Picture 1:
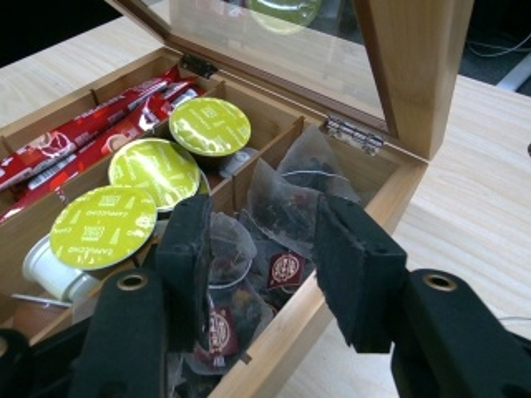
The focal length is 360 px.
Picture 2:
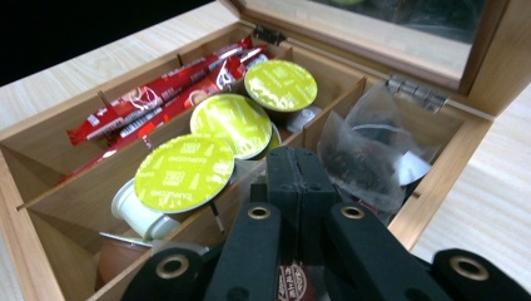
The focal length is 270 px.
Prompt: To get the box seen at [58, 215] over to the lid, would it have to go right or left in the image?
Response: Right

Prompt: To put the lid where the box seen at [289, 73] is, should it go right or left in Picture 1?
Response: Right

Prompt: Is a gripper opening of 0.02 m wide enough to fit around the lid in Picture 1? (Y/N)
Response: N

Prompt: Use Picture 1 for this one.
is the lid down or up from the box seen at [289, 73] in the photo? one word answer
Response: Down

